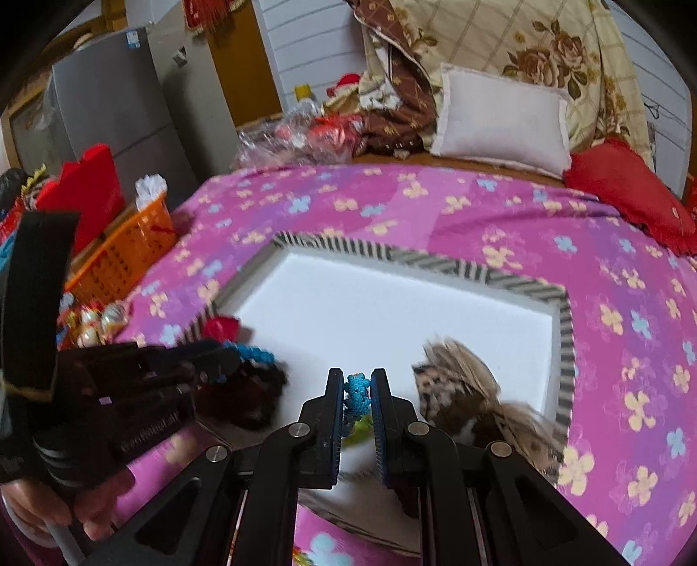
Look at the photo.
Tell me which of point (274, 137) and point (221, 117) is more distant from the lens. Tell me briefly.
I'd go with point (221, 117).
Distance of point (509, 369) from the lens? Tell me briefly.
Maybe 7.4 inches.
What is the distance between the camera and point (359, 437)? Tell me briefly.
Looks like 7.1 inches.
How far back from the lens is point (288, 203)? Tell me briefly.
Around 18.7 inches.
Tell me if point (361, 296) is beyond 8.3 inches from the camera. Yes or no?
Yes
